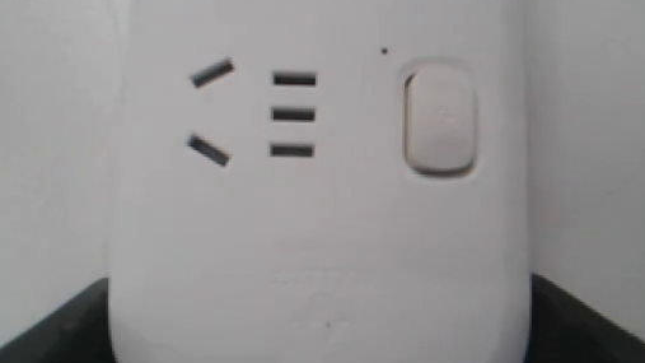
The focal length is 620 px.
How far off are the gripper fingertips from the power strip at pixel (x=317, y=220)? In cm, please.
3.1 cm.
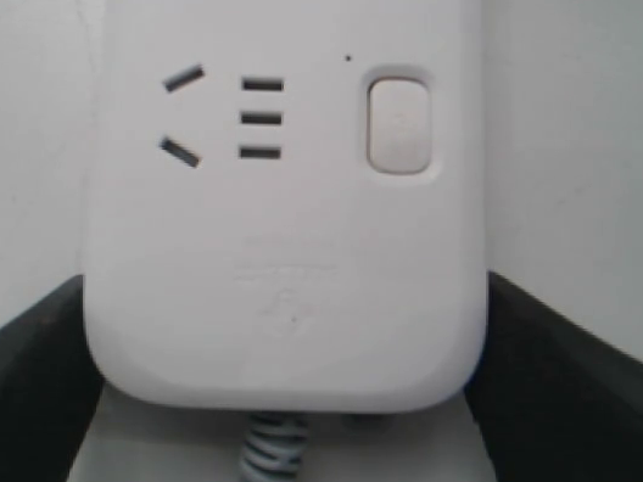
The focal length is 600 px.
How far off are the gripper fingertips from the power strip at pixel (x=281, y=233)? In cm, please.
2.9 cm.
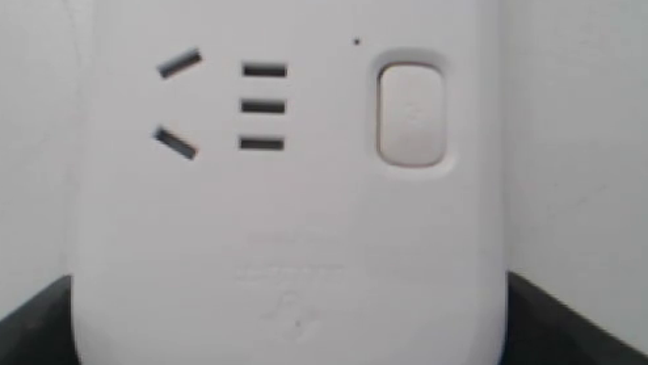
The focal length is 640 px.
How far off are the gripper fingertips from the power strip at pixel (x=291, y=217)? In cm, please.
3.0 cm.
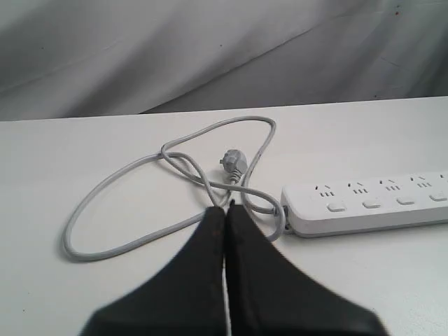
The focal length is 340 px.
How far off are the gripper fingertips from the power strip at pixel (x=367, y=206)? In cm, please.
30.2 cm.
